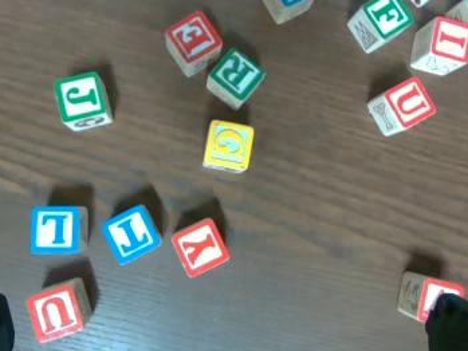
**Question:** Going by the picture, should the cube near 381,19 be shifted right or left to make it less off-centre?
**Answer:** left

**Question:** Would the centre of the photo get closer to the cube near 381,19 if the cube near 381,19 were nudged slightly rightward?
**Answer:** no

